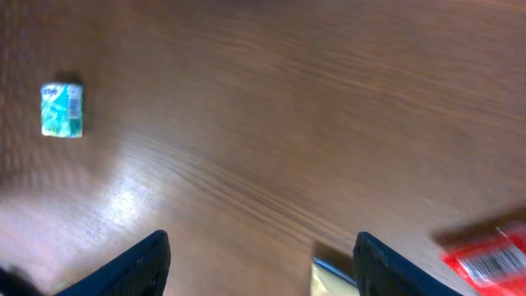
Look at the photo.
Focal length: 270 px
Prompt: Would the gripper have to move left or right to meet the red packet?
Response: To grasp the red packet, the jaws have to slide right.

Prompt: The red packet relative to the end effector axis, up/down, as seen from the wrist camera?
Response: The up/down offset of the red packet from the tool axis, in the gripper's frame, is 10.8 cm down.

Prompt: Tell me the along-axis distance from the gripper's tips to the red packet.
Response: To be level with the red packet, the gripper must still advance 9.1 cm.

